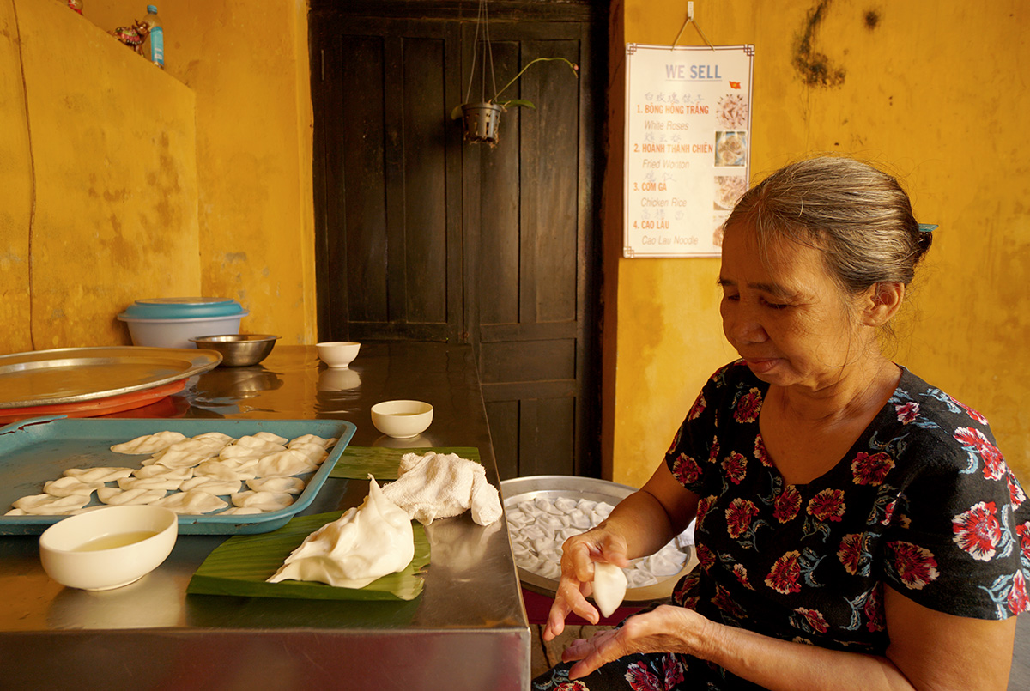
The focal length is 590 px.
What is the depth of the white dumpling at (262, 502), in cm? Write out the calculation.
Opposite edges: (231, 499), (293, 502)
Physical size ≈ 9.9 cm
Size in pixels = √((293 − 231)² + (502 − 499)²) = 62 px
Depth = focal length × physical size / size in pixels = 590 × 9.9 / 62 = 94.2 cm
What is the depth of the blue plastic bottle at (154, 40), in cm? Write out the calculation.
Opposite edges: (153, 5), (154, 64)
Physical size ≈ 29.6 cm
Size in pixels = √((154 − 153)² + (64 − 5)²) = 59 px
Depth = focal length × physical size / size in pixels = 590 × 29.6 / 59 = 296.0 cm
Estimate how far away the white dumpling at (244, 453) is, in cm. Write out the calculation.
Opposite edges: (221, 450), (264, 454)
Physical size ≈ 8.5 cm
Size in pixels = √((264 − 221)² + (454 − 450)²) = 43 px
Depth = focal length × physical size / size in pixels = 590 × 8.5 / 43 = 116.6 cm
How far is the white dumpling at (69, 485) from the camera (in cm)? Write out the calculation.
Opposite edges: (43, 487), (103, 485)
Physical size ≈ 10.0 cm
Size in pixels = √((103 − 43)² + (487 − 485)²) = 60 px
Depth = focal length × physical size / size in pixels = 590 × 10.0 / 60 = 98.3 cm
